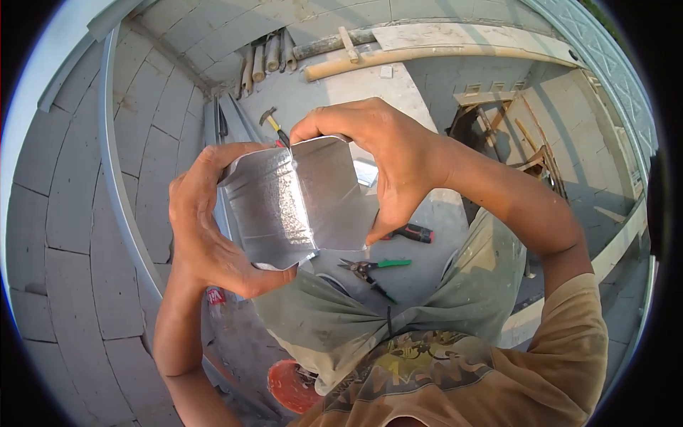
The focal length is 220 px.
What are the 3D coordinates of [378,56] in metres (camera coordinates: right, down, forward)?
(0.213, -0.682, 0.800)

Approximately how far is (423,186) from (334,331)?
0.311 meters

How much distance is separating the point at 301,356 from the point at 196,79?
142.7 cm

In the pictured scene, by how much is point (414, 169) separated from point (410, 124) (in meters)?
0.031

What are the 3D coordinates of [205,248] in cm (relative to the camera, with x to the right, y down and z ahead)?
(-8.2, 2.7, 12.4)

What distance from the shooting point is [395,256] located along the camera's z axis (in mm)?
678

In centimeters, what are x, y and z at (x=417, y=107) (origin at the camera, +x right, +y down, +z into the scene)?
(34.7, -40.5, 77.4)

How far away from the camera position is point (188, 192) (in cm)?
10.9

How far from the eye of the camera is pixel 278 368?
58.5 cm

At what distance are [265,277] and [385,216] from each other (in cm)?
10.0

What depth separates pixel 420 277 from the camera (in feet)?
2.079

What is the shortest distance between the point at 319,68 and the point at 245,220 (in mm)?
925

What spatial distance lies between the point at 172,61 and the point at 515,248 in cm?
152.9

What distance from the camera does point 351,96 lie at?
821 millimetres

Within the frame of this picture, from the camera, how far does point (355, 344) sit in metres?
0.353

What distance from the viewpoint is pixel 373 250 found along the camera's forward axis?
2.307ft

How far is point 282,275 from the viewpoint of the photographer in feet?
0.495

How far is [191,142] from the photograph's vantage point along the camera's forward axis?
928 mm
